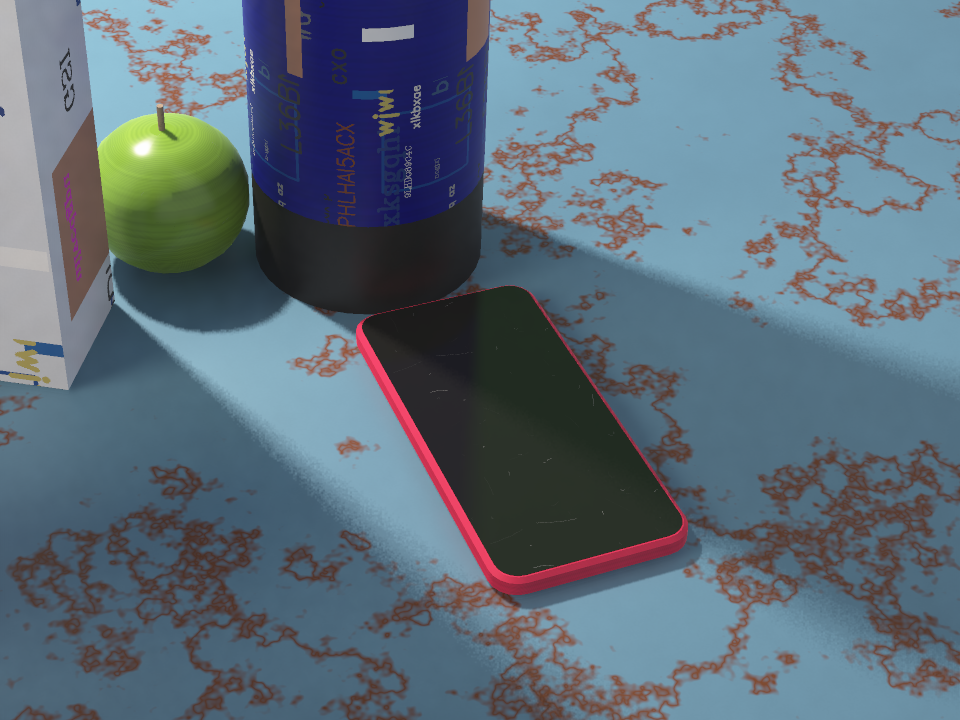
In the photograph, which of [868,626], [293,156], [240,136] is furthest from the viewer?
[240,136]

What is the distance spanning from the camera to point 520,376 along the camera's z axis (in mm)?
680

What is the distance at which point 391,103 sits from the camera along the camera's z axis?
2.169 feet

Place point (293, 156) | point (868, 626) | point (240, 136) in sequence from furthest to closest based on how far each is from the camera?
point (240, 136), point (293, 156), point (868, 626)

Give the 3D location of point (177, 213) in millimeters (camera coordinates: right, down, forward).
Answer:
(-110, -53, 698)

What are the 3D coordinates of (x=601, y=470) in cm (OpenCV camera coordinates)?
(4.1, 3.7, 64.4)

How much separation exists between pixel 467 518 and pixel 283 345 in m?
0.118

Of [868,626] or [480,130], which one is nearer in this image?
[868,626]

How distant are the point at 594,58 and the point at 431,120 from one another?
0.212m

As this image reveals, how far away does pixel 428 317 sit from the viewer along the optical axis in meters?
0.705

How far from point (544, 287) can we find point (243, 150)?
152mm

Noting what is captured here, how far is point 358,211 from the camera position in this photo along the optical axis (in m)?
0.689

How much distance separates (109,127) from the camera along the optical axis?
2.661 ft

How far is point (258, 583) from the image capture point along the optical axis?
0.611 metres

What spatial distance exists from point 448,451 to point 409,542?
0.038 metres

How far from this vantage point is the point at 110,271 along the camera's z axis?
709mm

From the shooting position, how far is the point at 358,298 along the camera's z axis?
0.714m

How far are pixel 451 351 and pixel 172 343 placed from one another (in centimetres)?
10.3

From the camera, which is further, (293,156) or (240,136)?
(240,136)

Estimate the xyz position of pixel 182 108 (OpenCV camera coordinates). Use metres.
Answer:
(-0.127, -0.108, 0.824)

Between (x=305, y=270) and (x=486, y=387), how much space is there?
0.287ft

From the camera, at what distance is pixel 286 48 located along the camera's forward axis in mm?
655

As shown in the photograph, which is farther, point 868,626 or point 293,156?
point 293,156
